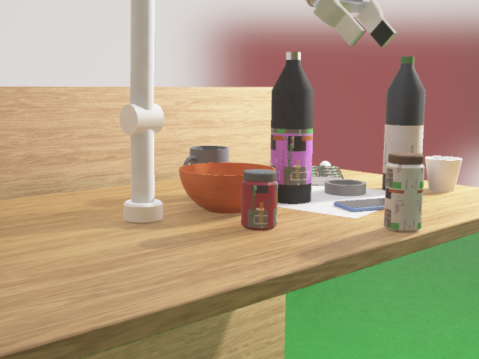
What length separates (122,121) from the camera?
3.656 feet

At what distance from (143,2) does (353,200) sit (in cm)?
58.4

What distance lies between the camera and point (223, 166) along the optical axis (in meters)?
1.33

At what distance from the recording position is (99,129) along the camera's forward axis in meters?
1.55

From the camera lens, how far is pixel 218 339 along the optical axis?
190.7 cm

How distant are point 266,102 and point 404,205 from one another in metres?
0.93

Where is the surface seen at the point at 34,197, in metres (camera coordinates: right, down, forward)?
(-0.442, 0.038, 1.366)

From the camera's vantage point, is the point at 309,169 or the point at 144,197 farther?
the point at 309,169

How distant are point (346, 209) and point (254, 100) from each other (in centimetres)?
72.0

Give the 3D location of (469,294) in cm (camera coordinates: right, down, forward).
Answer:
(118.4, 59.1, 326.2)

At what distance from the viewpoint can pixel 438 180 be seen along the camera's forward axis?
148.1 centimetres

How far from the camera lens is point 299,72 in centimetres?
129.5

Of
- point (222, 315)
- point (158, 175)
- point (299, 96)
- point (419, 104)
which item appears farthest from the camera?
point (222, 315)

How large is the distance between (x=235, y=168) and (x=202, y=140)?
45.6 cm

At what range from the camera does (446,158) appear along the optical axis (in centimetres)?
153.6

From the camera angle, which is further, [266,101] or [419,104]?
[266,101]

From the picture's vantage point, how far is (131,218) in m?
1.12
